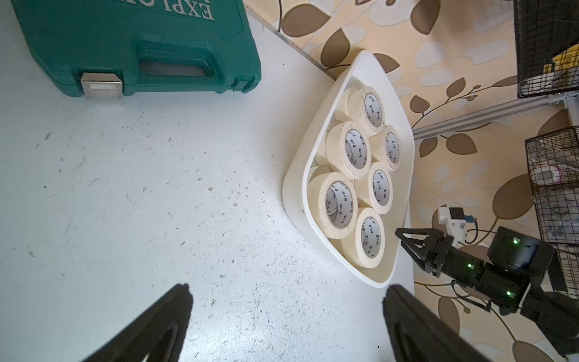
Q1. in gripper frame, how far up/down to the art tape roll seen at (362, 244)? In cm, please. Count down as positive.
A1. 19.8

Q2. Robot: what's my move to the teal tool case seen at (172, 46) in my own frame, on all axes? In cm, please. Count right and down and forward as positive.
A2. -14.1, -11.4, 22.5

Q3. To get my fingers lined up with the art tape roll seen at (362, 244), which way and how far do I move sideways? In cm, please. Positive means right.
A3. 14.7

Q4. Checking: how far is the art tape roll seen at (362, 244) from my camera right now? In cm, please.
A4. 39.8

